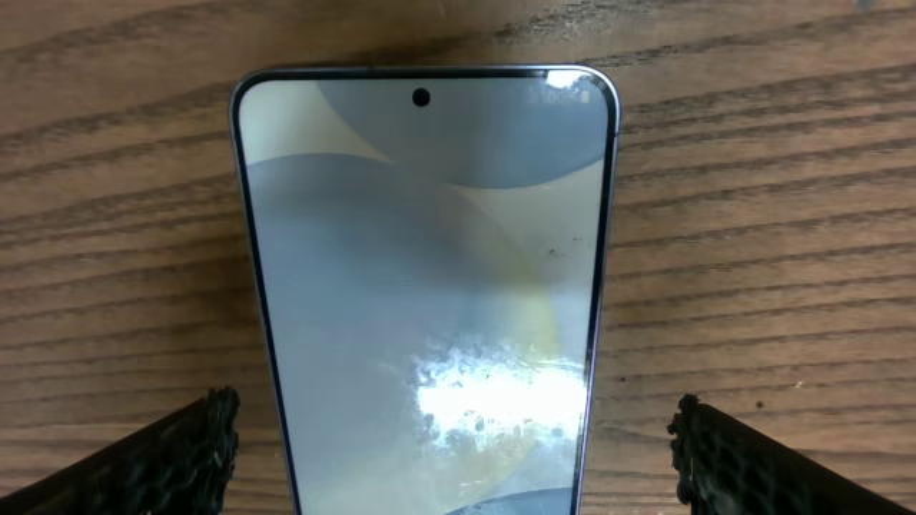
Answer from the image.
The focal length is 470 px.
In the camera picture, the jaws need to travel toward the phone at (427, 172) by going up.
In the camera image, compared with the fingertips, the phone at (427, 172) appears higher.
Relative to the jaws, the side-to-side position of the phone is 6 millimetres left.
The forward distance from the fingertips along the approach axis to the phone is 20 millimetres.
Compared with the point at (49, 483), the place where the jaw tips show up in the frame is higher.
